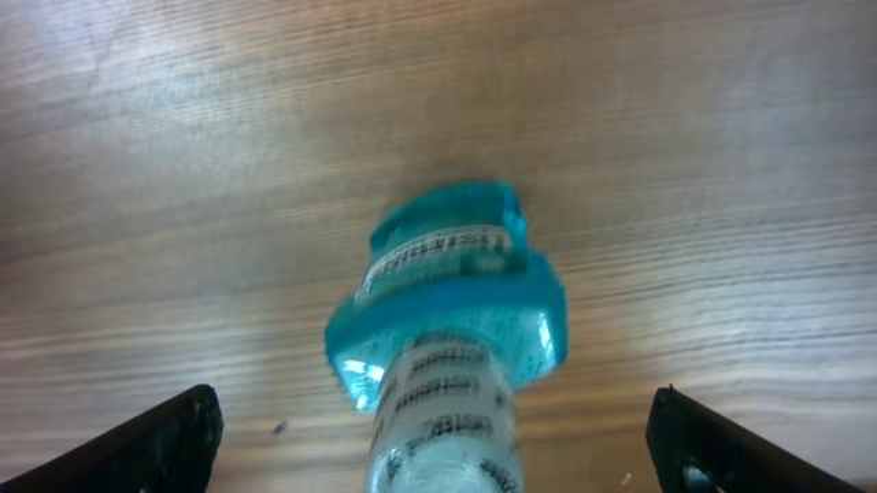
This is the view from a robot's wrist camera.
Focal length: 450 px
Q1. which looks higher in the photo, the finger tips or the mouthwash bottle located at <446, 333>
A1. The mouthwash bottle located at <446, 333>

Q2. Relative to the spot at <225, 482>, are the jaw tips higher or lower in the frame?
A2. Higher

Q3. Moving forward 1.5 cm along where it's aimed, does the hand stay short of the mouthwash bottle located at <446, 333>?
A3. Yes

